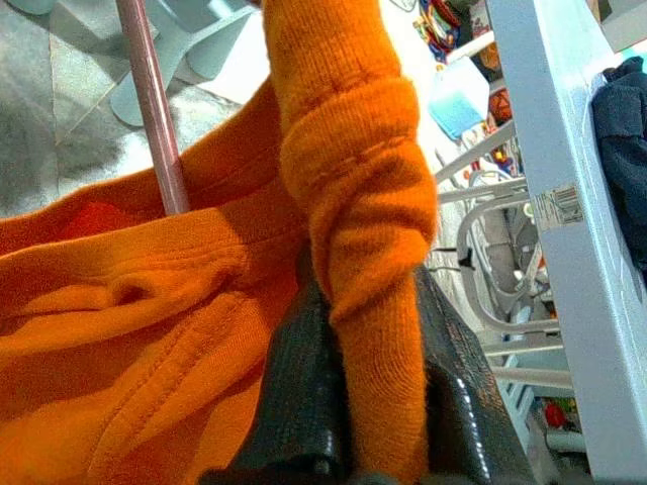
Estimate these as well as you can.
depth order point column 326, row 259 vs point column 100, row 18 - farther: point column 100, row 18
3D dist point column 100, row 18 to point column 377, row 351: 43.8 in
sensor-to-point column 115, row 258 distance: 4.1 in
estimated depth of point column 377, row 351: 2.3 in
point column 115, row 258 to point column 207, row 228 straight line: 1.0 in
